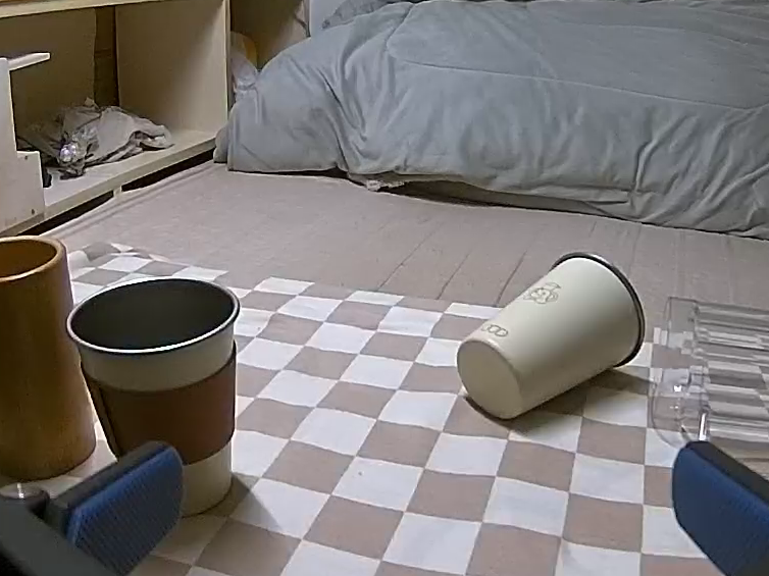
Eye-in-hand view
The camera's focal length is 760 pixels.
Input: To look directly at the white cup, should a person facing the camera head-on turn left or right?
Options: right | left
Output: left
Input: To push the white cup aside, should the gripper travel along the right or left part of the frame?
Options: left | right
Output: right
